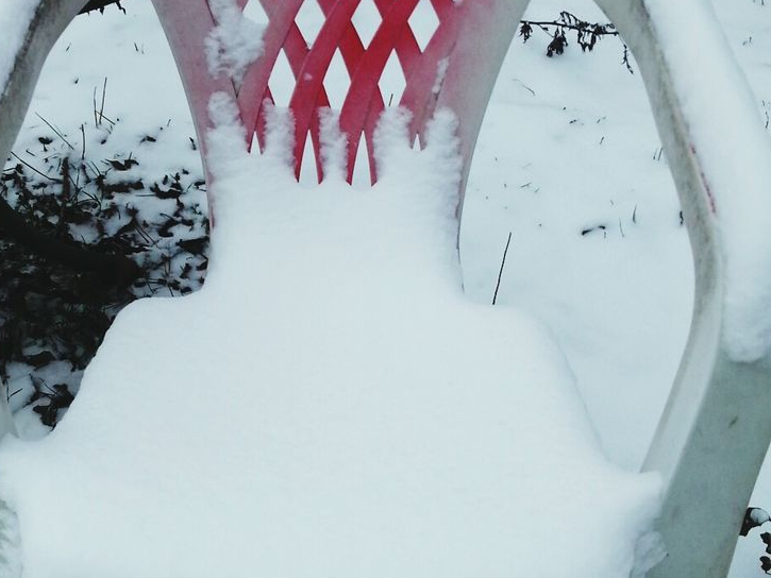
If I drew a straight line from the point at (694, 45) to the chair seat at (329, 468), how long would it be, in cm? 37.0 cm
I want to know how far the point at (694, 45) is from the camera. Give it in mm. 895 mm
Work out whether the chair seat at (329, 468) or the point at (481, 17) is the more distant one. The point at (481, 17)
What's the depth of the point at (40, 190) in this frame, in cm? 170.9 cm
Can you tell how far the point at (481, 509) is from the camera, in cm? 87.9 cm
